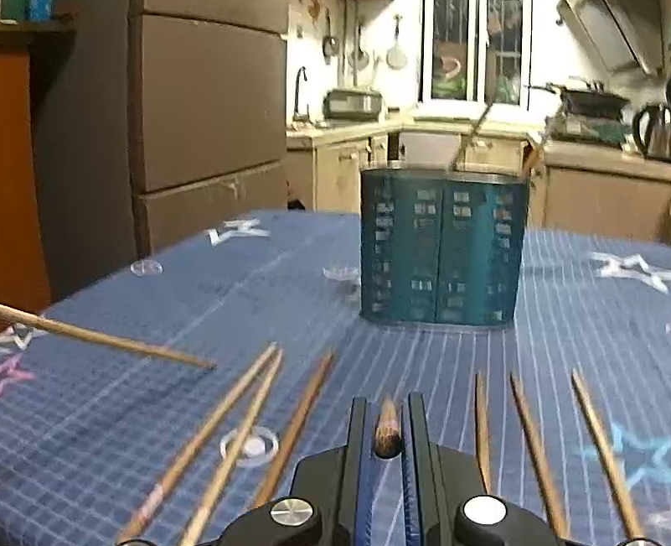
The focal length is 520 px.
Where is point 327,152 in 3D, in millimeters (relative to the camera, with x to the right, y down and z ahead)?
(-36, -460, 1937)

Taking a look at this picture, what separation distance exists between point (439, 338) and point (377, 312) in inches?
2.56

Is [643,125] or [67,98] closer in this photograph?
[67,98]

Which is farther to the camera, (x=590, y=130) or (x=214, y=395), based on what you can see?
(x=590, y=130)

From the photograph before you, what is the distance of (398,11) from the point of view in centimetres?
326.5

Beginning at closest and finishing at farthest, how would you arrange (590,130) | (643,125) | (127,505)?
(127,505) → (643,125) → (590,130)

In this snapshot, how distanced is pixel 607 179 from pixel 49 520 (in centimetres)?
169.3

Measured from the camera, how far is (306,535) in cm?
7.5

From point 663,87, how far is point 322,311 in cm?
210.7

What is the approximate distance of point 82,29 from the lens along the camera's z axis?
0.91 metres

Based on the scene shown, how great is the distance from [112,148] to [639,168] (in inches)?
59.89

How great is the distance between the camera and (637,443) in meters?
0.28

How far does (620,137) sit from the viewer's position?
1.89 metres

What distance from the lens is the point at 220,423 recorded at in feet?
1.07

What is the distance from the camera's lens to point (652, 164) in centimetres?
143.8

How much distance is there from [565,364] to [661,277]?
323 millimetres

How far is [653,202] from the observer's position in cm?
145.5

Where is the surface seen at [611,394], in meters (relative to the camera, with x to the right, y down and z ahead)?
(0.206, 0.092, 0.340)

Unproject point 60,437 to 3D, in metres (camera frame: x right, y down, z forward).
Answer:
(-0.188, 0.109, 0.301)

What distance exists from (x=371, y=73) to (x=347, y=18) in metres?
0.44

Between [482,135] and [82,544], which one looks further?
[482,135]

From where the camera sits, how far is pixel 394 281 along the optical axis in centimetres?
46.0

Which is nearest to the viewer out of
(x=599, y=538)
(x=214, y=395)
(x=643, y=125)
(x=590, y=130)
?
(x=599, y=538)
